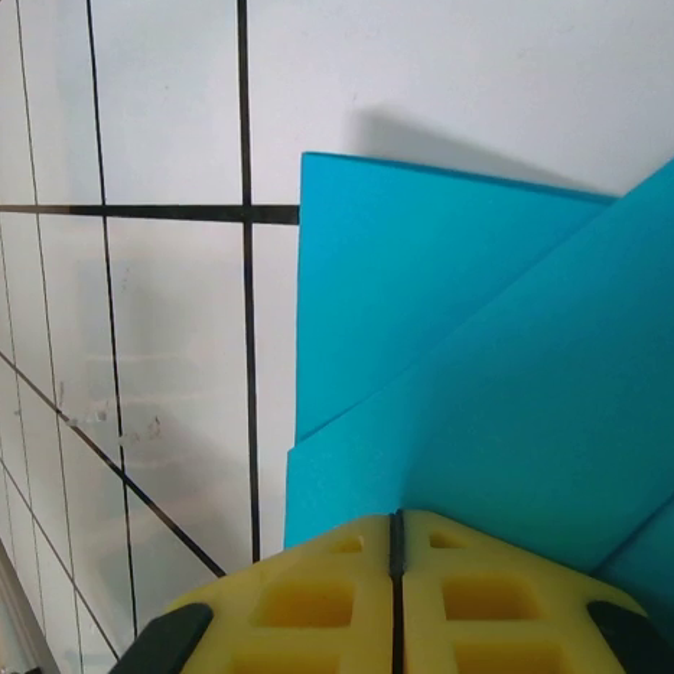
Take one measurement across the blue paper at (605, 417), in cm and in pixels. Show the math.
Real span: about 2.9 cm
Edges: (506, 287), (667, 497)
Span in pixels = sqrt((667 - 506)^2 + (497 - 287)^2) = 265 px
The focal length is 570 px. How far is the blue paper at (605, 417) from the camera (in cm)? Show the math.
Distance = focal length * real span / span in pixels = 570 * 2.9 / 265 = 6.2 cm
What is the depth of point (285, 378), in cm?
12.3
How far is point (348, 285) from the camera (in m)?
0.092
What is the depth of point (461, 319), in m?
0.078
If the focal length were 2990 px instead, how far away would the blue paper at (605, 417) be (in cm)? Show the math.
Distance = focal length * real span / span in pixels = 2990 * 2.9 / 265 = 32.7 cm
